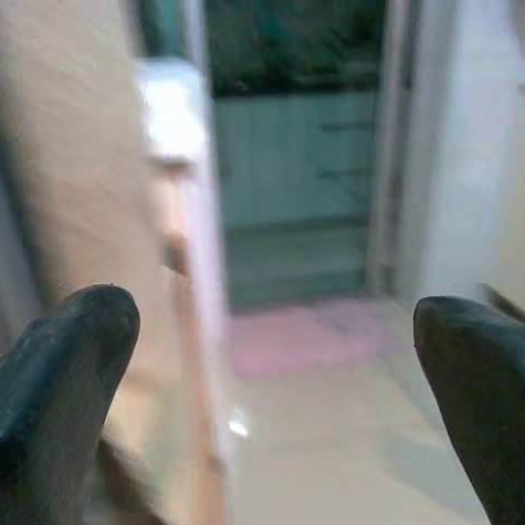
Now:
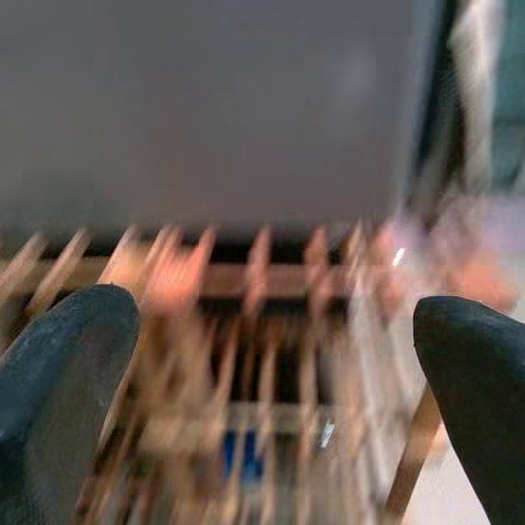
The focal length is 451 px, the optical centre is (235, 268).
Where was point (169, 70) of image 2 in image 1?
out of view
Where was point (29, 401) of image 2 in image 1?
on the gripper
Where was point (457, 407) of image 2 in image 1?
on the gripper
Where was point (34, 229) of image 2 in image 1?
out of view
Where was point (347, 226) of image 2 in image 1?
out of view
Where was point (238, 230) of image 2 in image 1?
out of view
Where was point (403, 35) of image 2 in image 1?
out of view
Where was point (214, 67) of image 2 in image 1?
out of view
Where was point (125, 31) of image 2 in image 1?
out of view
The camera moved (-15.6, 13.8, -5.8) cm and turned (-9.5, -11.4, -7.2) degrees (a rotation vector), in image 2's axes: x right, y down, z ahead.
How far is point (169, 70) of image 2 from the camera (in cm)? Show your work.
Same point in image 1: out of view, so can't triangulate
Depth ≈ 26.4 cm
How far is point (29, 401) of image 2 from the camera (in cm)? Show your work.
Same point in image 1: it moves with the camera, so can't triangulate
Depth ≈ 6.0 cm
